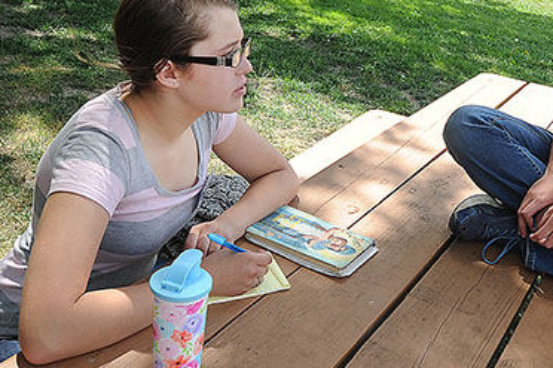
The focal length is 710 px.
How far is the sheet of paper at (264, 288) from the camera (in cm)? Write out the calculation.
Opposite edges: (209, 304), (278, 264)
True span ≈ 20.0 cm
Span in pixels = √((278 - 209)² + (304 - 264)²) = 80 px
Depth = focal length × true span / span in pixels = 710 × 20.0 / 80 = 177.5 cm
